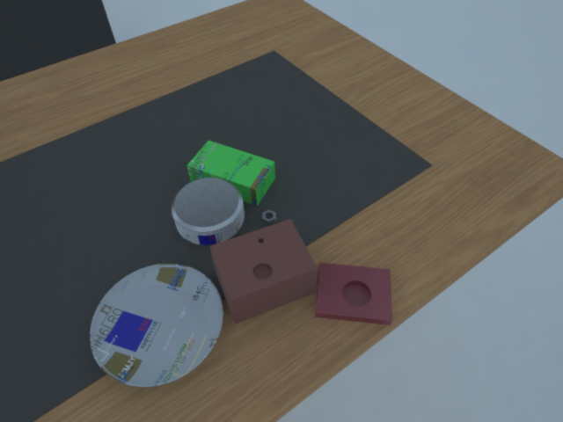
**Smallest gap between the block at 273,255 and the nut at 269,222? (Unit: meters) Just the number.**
0.039

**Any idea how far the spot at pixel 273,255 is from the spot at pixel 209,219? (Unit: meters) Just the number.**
0.099

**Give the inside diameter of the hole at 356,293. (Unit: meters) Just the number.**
0.031

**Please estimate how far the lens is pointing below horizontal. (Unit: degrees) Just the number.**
51

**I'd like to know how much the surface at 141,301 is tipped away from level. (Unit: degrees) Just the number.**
0

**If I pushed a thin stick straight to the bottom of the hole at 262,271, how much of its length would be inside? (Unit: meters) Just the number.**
0.006

